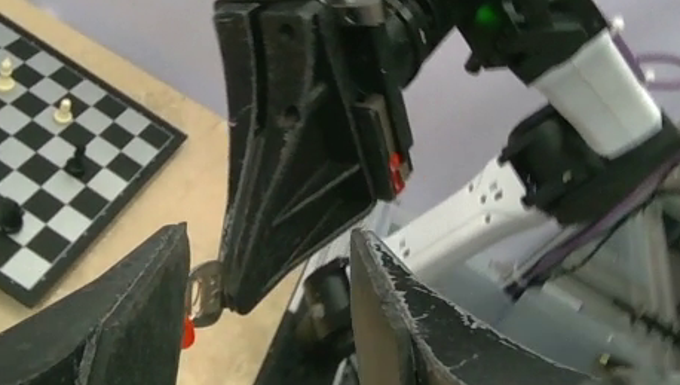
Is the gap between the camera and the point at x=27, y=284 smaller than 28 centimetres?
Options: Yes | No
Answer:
No
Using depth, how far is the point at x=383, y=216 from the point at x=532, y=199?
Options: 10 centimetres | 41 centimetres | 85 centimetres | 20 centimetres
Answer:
41 centimetres
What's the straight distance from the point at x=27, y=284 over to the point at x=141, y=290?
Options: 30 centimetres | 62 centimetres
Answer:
62 centimetres
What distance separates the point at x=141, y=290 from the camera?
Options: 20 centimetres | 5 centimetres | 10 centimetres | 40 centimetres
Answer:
10 centimetres
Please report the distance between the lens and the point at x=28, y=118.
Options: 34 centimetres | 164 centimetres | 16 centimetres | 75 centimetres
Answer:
75 centimetres
